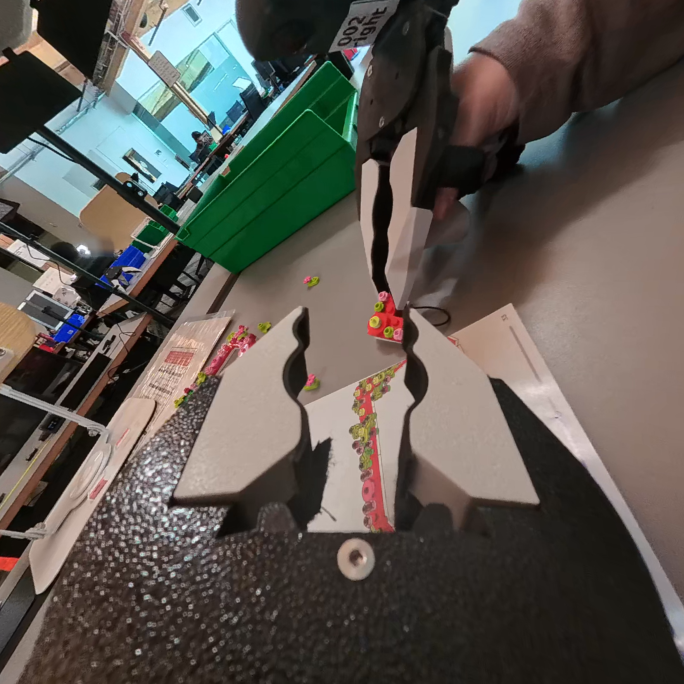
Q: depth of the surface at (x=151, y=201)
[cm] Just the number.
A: 166.5
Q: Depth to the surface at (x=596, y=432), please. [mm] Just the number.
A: 118
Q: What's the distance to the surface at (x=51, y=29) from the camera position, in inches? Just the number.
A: 18.9
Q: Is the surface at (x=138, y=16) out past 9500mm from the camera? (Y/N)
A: N
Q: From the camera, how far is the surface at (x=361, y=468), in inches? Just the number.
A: 6.9
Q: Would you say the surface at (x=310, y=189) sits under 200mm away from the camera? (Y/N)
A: N
